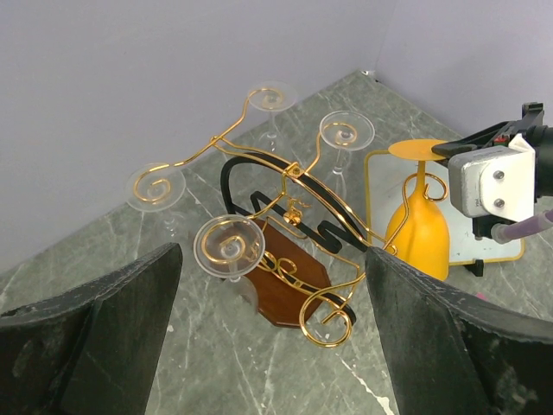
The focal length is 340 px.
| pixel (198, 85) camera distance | 24.1in |
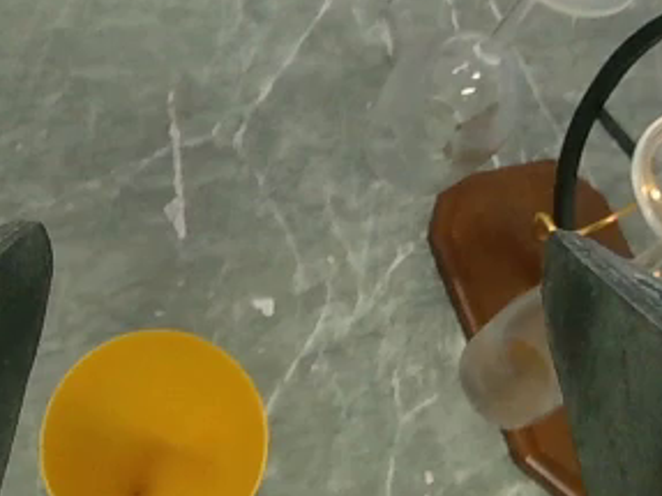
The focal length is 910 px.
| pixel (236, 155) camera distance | 23.0in |
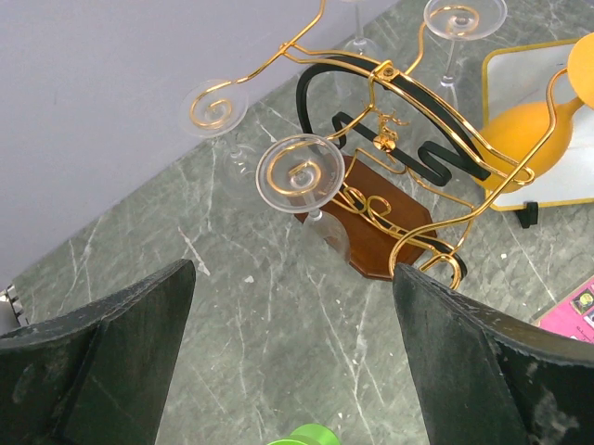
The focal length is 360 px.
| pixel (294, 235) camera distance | 22.2in |
